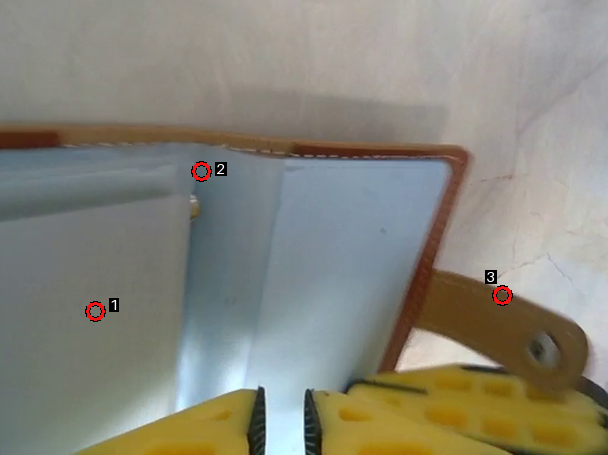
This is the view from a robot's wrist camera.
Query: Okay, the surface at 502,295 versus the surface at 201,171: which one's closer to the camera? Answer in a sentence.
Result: The surface at 201,171 is closer to the camera.
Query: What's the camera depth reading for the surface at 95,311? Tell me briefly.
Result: Roughly 2.8 in from the viewpoint.
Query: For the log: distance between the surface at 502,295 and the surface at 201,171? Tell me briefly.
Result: Roughly 3.8 in.
